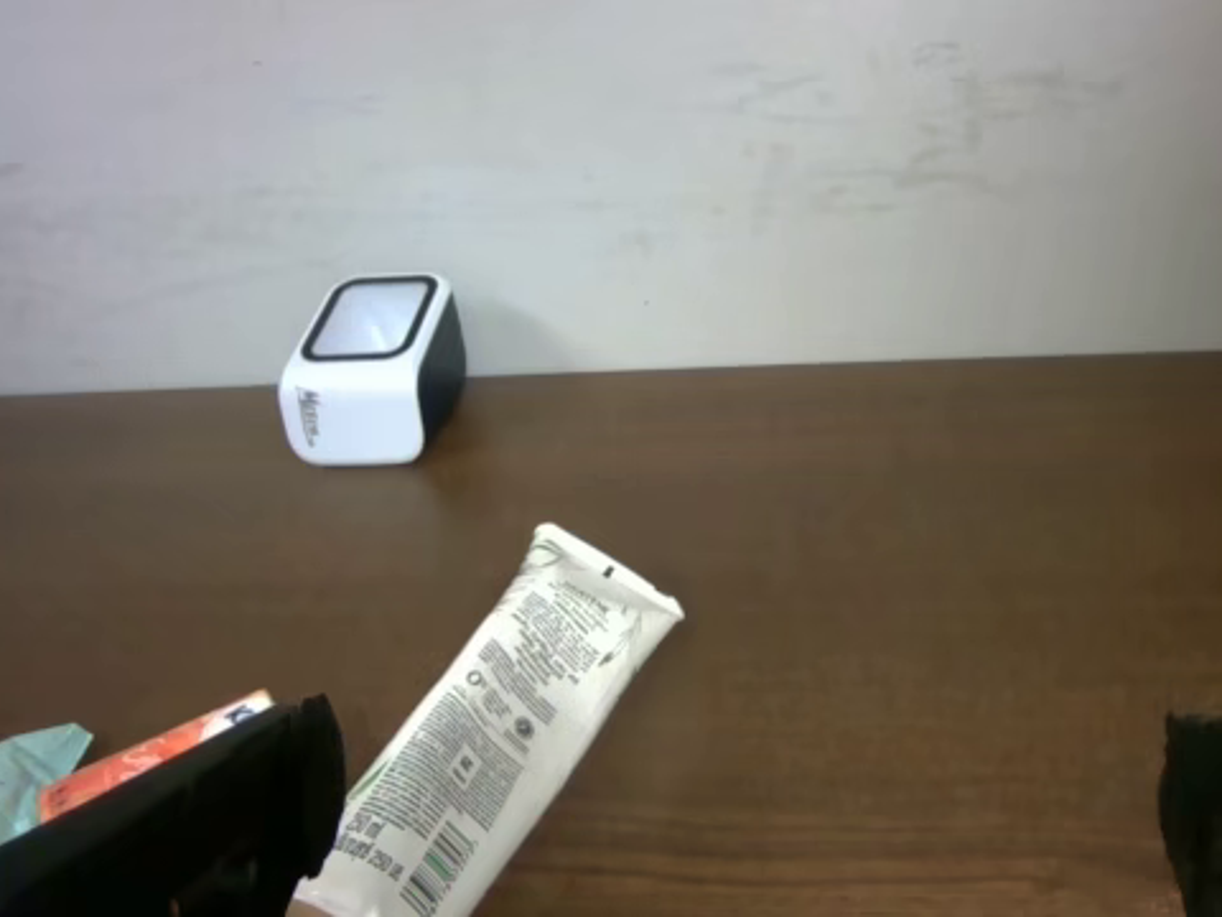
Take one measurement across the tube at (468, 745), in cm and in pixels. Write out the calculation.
Physical size ≈ 5.6 cm
Endpoints: (416, 708), (549, 802)
Size in pixels = sqrt((549 - 416)^2 + (802 - 708)^2) = 163 px
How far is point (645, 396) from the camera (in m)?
0.60
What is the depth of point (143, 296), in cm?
62.9
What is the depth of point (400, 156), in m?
0.57
